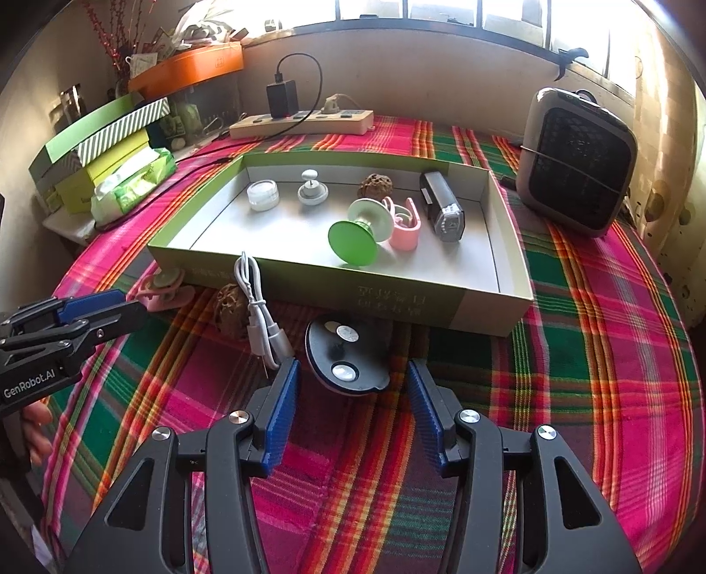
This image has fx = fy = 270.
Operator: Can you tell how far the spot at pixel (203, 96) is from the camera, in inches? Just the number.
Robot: 15
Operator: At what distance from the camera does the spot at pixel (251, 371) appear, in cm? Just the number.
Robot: 13
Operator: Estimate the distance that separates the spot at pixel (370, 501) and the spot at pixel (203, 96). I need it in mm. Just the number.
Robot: 668
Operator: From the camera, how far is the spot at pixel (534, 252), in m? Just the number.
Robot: 0.18
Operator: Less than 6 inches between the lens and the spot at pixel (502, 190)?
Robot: No
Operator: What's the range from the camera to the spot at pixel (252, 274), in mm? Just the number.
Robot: 126
